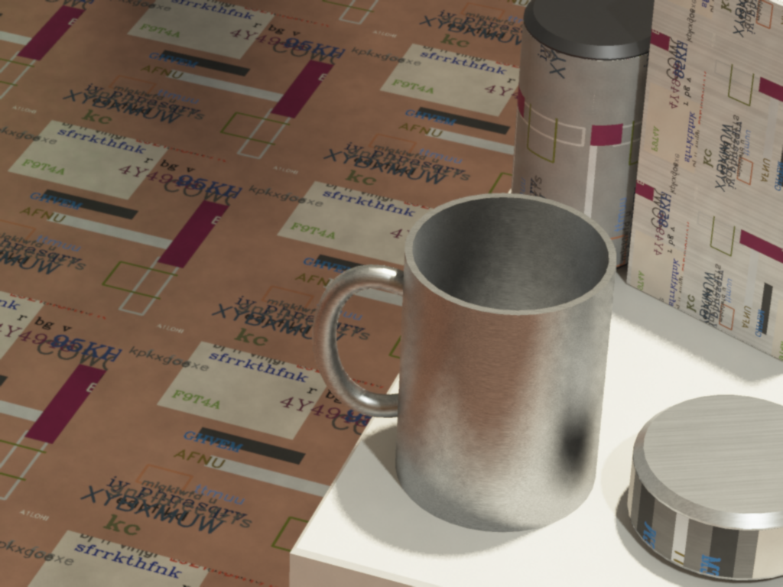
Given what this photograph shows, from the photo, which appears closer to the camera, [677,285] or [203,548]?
[677,285]

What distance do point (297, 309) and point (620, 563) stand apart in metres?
1.532

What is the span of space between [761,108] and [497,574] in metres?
0.231

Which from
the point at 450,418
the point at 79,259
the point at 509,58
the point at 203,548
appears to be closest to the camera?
the point at 450,418

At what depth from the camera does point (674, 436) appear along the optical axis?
1.191 meters

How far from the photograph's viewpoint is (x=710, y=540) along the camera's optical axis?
115.8 cm

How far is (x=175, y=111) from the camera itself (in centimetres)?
296.6

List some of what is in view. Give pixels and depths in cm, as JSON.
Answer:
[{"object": "can", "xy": [583, 108], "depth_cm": 128.5}]

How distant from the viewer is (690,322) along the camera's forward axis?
1.314 metres

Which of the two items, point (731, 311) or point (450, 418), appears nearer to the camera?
point (450, 418)

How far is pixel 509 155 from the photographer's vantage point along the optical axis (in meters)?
2.922

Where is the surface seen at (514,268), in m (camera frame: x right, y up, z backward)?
(0.051, 0.010, -1.214)

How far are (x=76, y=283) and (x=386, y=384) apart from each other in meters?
0.321

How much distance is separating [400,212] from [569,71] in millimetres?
1559

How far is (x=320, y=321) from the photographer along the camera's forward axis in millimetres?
1189

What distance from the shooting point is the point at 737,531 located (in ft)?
3.782

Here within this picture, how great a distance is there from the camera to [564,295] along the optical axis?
1211 millimetres

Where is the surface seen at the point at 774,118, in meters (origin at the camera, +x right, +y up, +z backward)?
(0.162, 0.074, -1.233)
